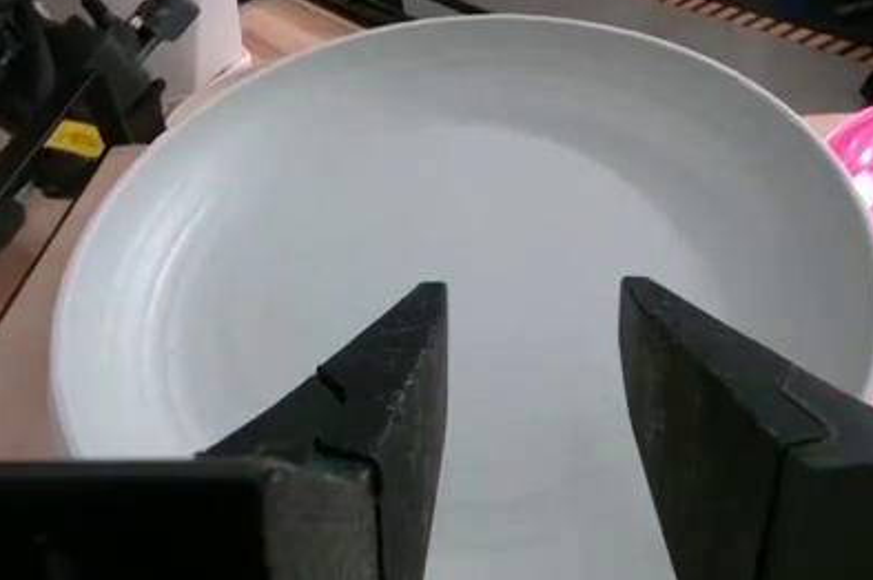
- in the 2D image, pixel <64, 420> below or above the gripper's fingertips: below
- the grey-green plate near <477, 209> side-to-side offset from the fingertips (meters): 0.008 to the left
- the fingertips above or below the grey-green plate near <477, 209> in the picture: below
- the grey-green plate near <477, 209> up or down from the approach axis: down
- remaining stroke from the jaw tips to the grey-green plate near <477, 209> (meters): 0.100
